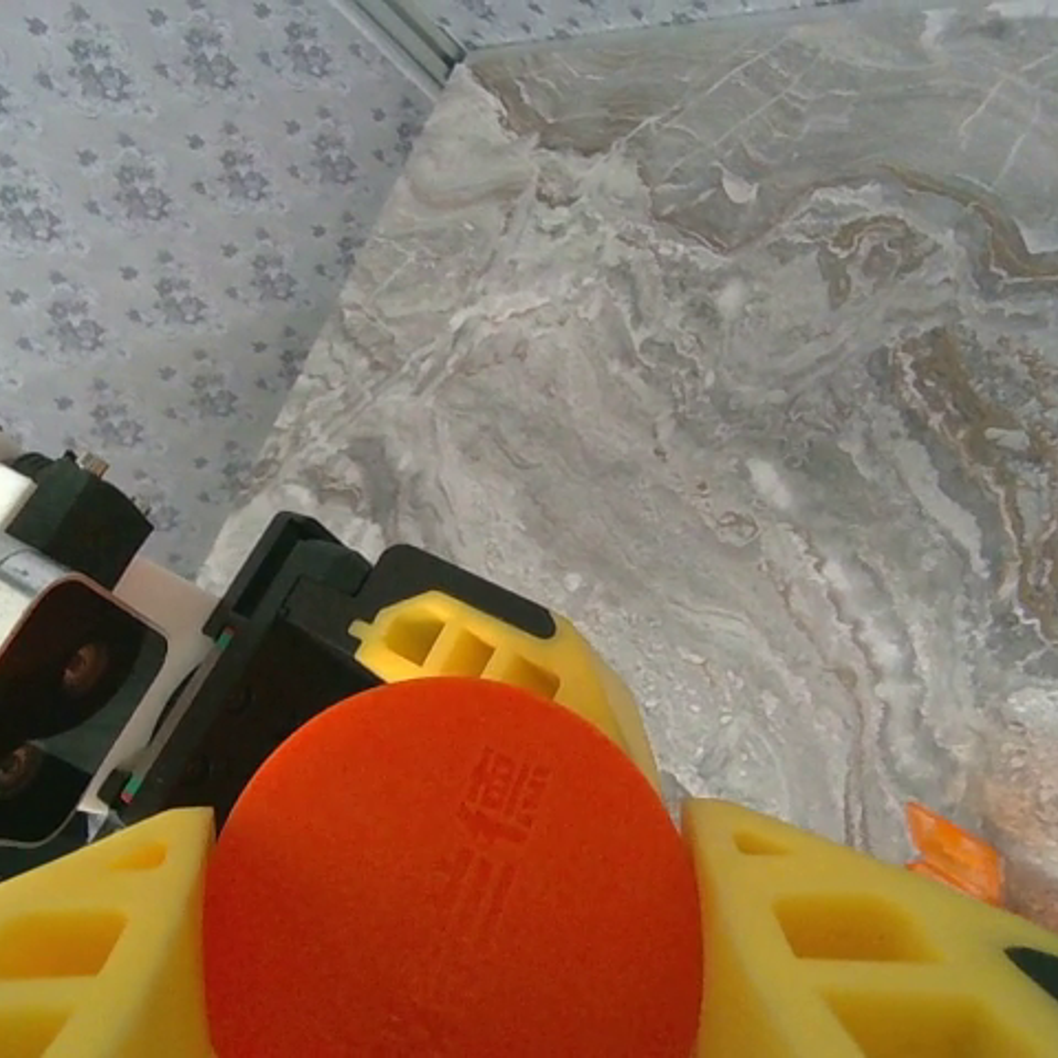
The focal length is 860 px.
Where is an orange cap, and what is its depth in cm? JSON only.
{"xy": [448, 871], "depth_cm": 8.3}
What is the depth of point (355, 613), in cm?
17.1
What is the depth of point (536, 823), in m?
0.084
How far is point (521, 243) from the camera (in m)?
0.588
